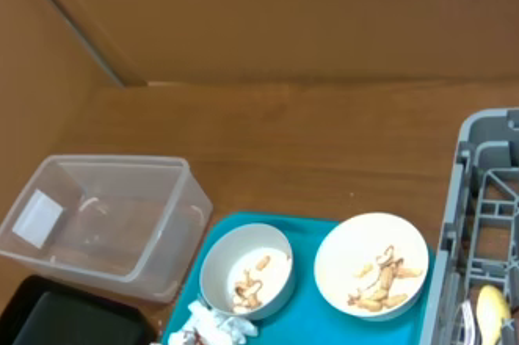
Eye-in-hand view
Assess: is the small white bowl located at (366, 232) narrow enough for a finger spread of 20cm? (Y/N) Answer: Y.
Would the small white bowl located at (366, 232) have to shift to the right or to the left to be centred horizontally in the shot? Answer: left
